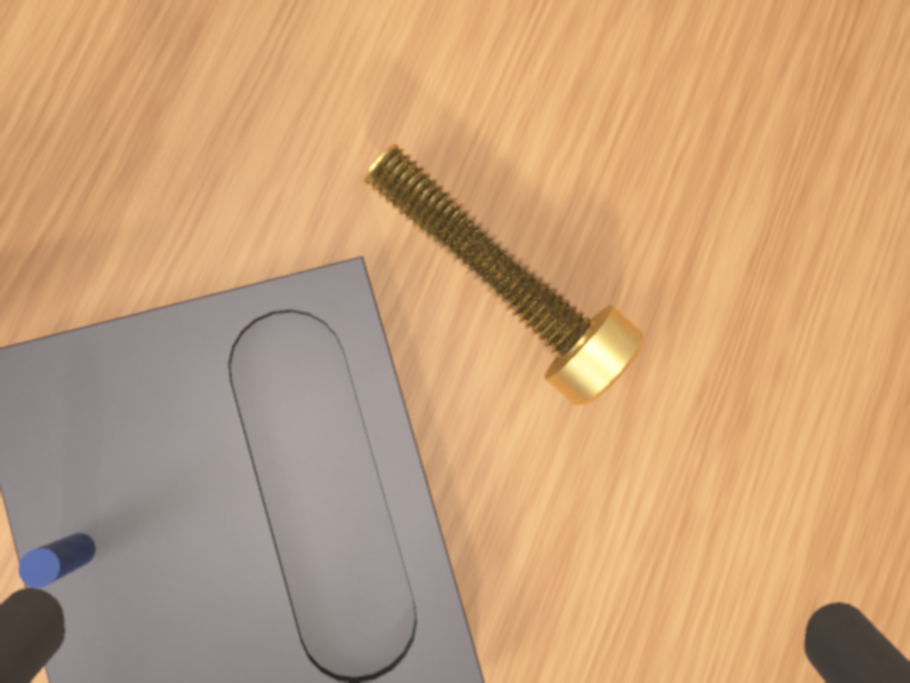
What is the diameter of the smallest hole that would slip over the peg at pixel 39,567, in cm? 0.7
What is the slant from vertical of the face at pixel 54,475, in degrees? 90
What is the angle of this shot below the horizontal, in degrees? 79
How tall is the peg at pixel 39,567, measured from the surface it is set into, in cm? 2.2
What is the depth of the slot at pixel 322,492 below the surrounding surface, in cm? 0.5
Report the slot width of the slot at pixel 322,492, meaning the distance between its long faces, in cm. 2.5
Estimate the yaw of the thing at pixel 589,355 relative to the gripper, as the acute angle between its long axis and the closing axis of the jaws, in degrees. 40
